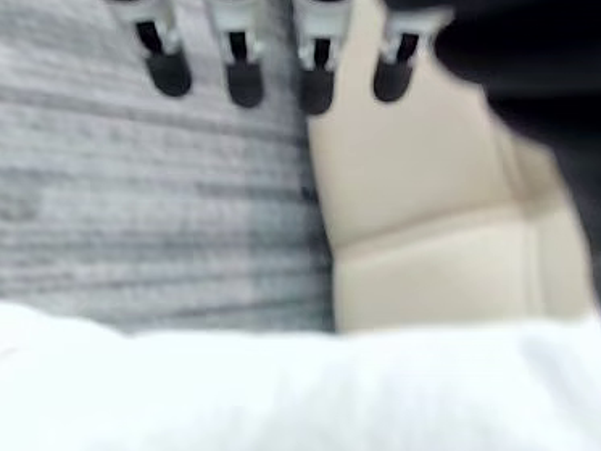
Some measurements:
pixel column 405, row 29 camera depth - 12.4 cm
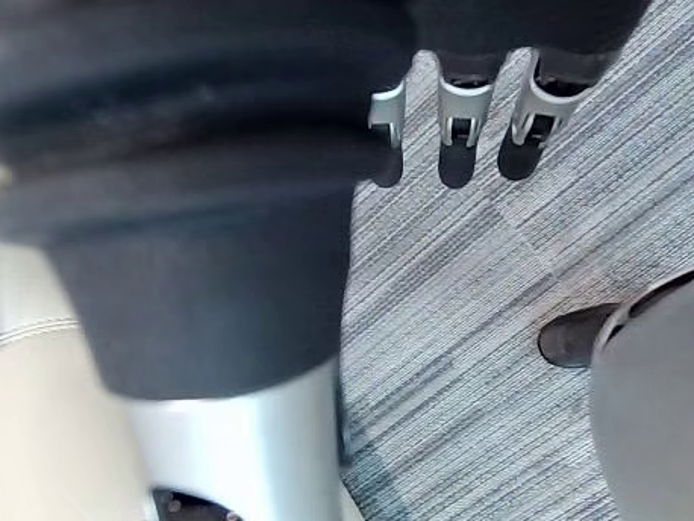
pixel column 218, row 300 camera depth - 5.0 cm
